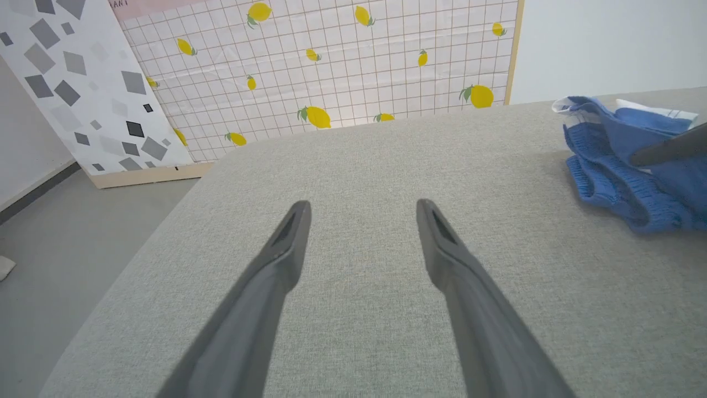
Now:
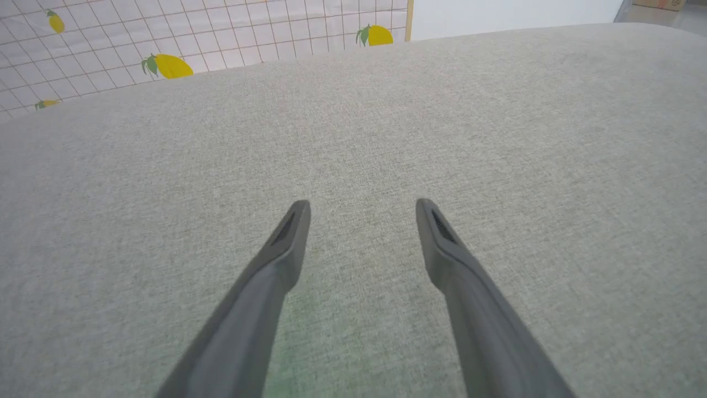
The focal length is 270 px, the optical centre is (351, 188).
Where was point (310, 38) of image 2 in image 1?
[421, 96]
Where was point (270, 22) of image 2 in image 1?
[392, 84]
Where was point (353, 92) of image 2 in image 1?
[465, 142]
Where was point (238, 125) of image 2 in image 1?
[395, 157]
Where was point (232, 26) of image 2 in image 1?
[363, 88]
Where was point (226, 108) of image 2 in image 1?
[385, 147]
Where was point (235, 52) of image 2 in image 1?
[362, 106]
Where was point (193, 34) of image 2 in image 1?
[335, 93]
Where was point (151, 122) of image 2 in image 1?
[343, 152]
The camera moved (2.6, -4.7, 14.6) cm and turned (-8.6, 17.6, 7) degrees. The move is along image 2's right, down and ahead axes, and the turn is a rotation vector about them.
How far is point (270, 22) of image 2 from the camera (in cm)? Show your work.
Match in image 1: (392, 84)
Lens distortion: small
Without the rotation = (392, 84) rotated by (8.6, -17.6, -7) degrees = (292, 34)
Disparity in x = 292 - 270 = 22 px
Pixels from centre = 292 - 351 = -59 px
Depth = (focal length · move right - pixels from centre · move ahead) / disparity = (270 · 2.6 - (-59) · 14.6) / 22 = (702 - (-861.4)) / 22 = 1563.4 / 22 = 71.1 cm
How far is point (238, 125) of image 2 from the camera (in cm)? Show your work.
Match in image 1: (395, 157)
Lens distortion: small
Without the rotation = (395, 157) rotated by (8.6, -17.6, -7) degrees = (305, 115)
Disparity in x = 305 - 238 = 67 px
Pixels from centre = 305 - 351 = -46 px
Depth = (focal length · move right - pixels from centre · move ahead) / disparity = (270 · 2.6 - (-46) · 14.6) / 67 = (702 - (-671.6)) / 67 = 1373.6 / 67 = 20.5 cm
